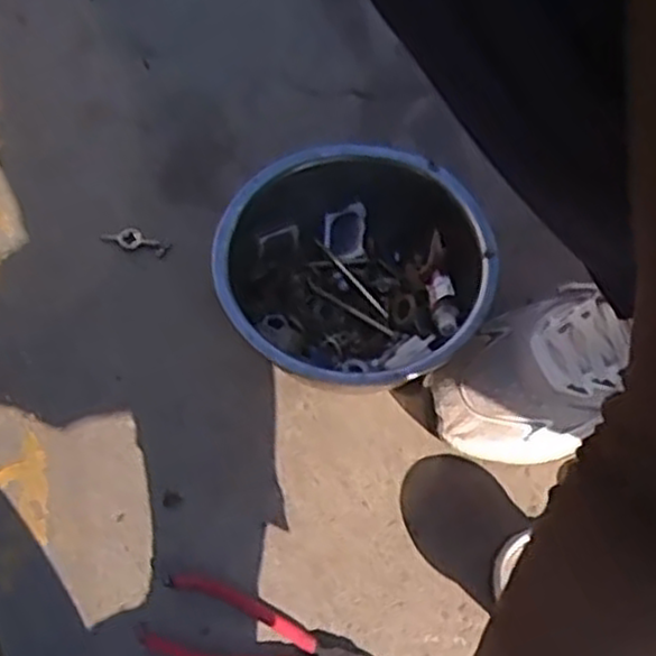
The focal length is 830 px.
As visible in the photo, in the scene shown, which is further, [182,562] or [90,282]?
[90,282]

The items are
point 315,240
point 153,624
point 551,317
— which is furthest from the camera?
point 315,240

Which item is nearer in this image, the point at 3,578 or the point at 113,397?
the point at 3,578

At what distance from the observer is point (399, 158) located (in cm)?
59.8

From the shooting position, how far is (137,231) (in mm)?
655

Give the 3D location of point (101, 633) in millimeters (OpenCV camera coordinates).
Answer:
(-144, 193, 503)

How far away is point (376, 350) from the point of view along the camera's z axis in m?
0.566

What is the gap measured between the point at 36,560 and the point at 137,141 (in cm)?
35.5

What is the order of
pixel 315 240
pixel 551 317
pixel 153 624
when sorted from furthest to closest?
pixel 315 240 → pixel 551 317 → pixel 153 624

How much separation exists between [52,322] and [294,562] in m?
0.257

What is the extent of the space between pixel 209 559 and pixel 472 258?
275 millimetres

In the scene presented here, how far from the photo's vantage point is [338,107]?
2.407 ft

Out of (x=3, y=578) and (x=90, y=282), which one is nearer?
(x=3, y=578)

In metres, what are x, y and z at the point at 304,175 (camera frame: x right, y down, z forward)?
(-0.018, -0.109, 0.608)

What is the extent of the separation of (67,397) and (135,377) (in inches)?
1.96

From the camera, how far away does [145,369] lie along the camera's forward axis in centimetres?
60.0

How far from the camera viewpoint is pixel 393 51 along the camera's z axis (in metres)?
0.754

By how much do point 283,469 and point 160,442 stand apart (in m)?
0.089

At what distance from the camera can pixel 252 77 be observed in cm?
76.0

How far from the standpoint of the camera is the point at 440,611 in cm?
51.9

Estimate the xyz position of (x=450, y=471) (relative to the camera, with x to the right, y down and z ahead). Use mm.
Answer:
(84, 100, 570)

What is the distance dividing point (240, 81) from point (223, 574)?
45.4 cm

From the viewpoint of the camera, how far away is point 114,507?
54.3cm
